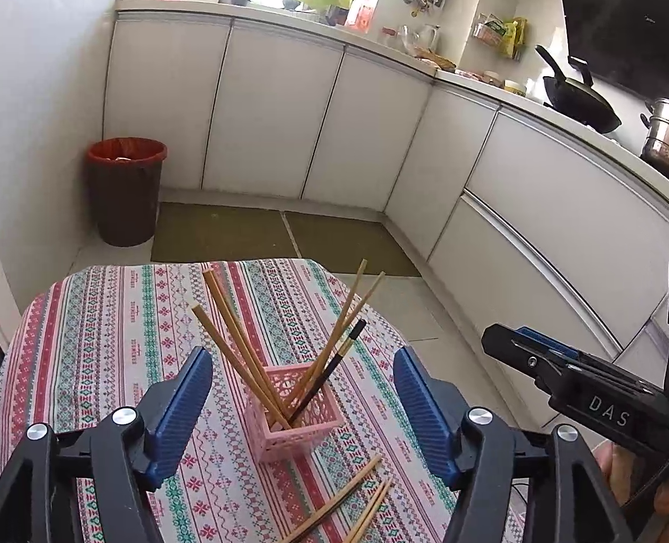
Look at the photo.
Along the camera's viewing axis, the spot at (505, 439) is 2.9in out.
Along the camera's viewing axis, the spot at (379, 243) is 54.6in out.
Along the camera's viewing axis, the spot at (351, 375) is 18.2in out.
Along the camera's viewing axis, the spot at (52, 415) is 9.5in out.
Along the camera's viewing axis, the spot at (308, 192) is 51.7in out.
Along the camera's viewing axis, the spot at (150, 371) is 13.9in out.
